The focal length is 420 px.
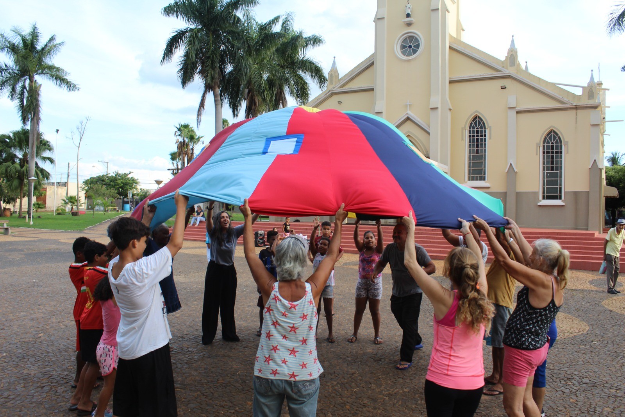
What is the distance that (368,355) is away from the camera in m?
5.51

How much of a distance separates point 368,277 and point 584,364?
2905 mm

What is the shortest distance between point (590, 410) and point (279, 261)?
11.8 ft

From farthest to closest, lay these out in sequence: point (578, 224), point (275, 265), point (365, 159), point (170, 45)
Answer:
point (170, 45) > point (578, 224) > point (365, 159) > point (275, 265)

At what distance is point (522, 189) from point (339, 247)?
64.3 feet

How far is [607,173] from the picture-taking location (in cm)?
4334

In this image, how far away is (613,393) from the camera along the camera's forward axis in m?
4.45

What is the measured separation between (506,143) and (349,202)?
19091 millimetres

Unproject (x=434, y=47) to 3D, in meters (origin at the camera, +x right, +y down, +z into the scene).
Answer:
(6.07, -8.00, 20.83)

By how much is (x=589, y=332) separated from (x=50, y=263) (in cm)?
1461

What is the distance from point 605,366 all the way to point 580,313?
3086 millimetres

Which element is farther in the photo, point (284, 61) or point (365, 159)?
point (284, 61)

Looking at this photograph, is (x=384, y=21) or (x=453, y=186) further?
(x=384, y=21)

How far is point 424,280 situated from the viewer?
109 inches

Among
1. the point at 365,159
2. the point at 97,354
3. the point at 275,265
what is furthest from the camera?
the point at 365,159

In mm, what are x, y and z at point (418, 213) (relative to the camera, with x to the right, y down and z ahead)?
(955, 44, 3770)

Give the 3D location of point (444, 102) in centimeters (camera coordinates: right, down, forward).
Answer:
(660, -527, 2083)

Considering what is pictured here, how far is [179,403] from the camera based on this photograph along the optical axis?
13.5ft

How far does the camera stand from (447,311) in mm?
2699

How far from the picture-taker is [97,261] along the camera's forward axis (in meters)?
3.99

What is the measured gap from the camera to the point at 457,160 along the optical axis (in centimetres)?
2111

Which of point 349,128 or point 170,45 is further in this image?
point 170,45

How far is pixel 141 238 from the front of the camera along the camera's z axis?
301cm
